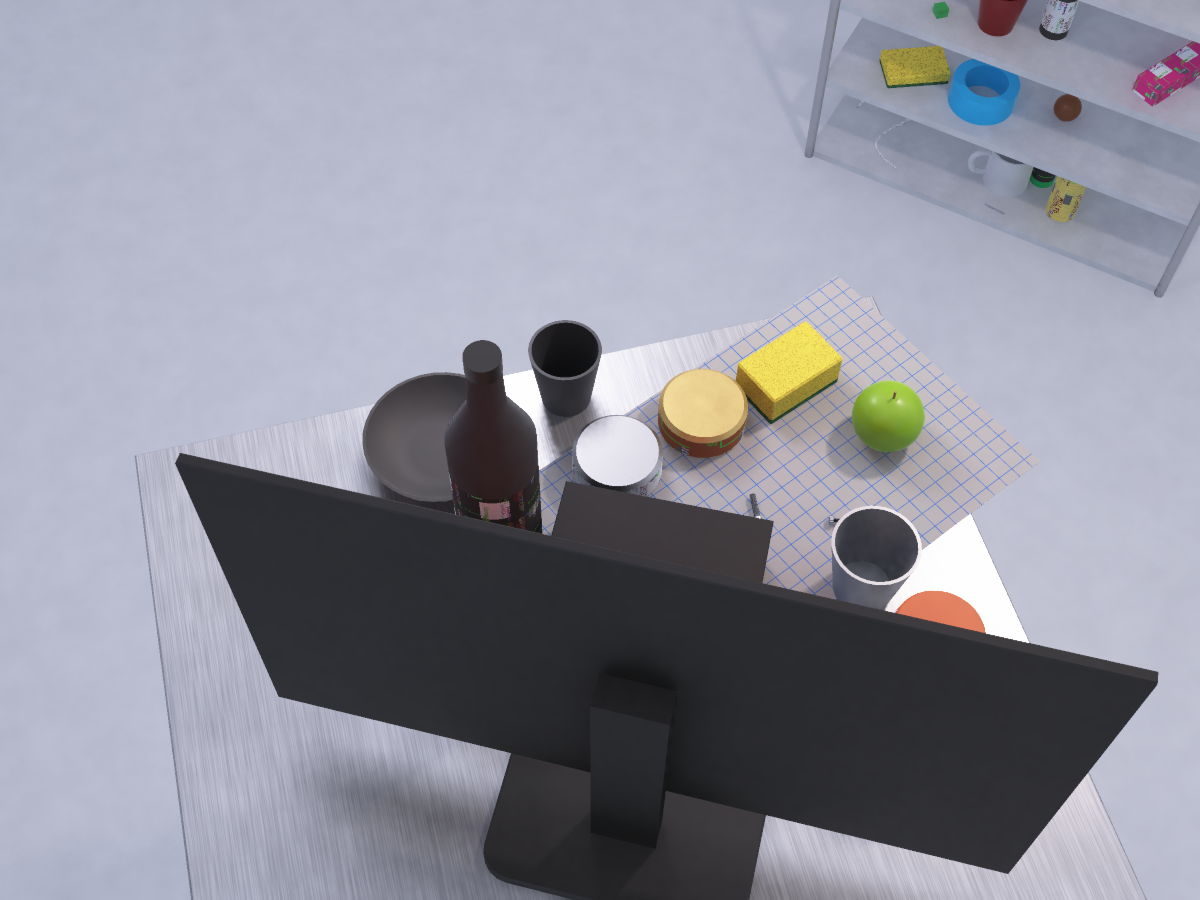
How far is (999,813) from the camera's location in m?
1.082

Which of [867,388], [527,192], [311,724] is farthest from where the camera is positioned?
[527,192]

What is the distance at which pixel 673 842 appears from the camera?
125.8 cm

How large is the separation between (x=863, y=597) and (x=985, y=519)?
1193mm

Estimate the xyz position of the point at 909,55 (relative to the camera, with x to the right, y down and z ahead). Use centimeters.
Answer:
(54.7, -69.7, 271.0)

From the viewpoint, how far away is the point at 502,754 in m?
1.308

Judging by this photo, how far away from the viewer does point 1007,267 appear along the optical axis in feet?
8.985

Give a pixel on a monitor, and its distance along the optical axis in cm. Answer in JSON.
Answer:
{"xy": [660, 688], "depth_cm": 104.0}

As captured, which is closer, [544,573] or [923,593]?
[544,573]

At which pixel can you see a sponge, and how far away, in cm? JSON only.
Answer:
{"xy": [788, 372], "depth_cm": 146.8}

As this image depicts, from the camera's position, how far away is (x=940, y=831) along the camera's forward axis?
1.139 meters

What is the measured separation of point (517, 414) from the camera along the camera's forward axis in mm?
1228

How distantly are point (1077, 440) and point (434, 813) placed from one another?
160.3 centimetres

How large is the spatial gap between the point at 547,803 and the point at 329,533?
16.10 inches

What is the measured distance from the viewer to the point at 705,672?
3.300 feet

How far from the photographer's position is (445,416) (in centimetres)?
148.4

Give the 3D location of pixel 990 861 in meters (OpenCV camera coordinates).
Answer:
(0.297, 0.313, 1.166)

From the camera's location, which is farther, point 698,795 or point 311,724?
point 311,724

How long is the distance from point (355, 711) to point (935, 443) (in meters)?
0.612
